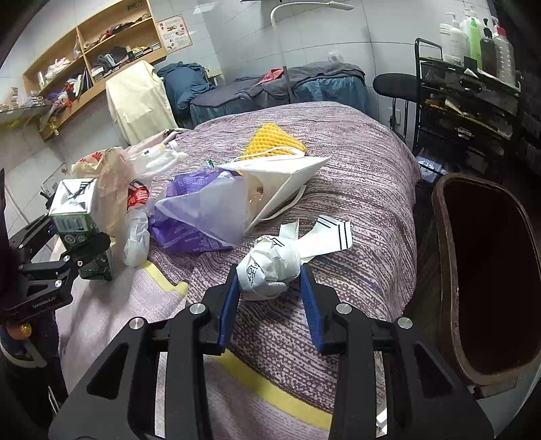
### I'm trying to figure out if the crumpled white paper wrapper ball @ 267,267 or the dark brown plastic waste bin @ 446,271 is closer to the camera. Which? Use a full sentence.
Looking at the crumpled white paper wrapper ball @ 267,267 and the dark brown plastic waste bin @ 446,271, the camera sits closer to the crumpled white paper wrapper ball.

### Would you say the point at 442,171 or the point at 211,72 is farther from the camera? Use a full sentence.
Measured from the camera, the farther of the point at 442,171 and the point at 211,72 is the point at 211,72.

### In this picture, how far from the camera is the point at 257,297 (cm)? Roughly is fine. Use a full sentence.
The camera is separated from the point at 257,297 by 11 centimeters.

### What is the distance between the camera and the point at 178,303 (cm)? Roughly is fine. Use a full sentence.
By my estimate, the point at 178,303 is 13 centimeters from the camera.

